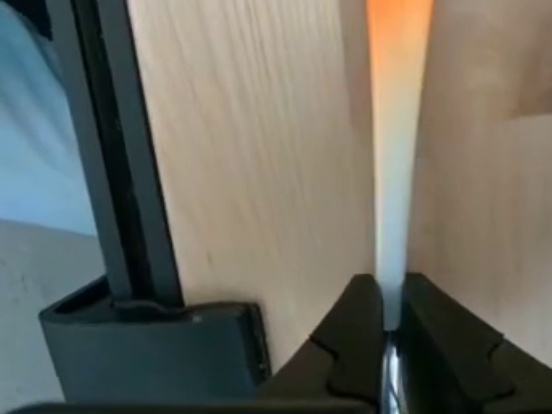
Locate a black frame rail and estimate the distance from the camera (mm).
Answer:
(98, 107), 123 mm

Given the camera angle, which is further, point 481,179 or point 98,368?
point 98,368

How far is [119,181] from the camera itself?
128 mm

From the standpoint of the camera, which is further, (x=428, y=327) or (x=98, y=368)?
(x=98, y=368)

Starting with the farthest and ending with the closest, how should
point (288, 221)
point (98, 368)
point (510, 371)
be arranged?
1. point (98, 368)
2. point (288, 221)
3. point (510, 371)

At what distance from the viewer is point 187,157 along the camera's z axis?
12.2 cm

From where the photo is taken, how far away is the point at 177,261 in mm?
131

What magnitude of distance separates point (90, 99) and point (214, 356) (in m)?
0.067

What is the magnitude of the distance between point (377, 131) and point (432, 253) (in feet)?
0.101

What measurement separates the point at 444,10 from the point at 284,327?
0.079 meters

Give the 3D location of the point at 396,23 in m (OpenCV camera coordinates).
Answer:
(0.022, -0.033, 0.092)

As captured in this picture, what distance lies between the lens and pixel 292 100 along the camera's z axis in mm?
110

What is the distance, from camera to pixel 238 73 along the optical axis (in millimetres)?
112

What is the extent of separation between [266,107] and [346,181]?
0.92 inches

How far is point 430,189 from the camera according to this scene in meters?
0.106

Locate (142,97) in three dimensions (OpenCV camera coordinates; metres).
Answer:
(-0.029, -0.024, 0.119)

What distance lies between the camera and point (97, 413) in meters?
0.037

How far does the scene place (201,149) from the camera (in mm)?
120
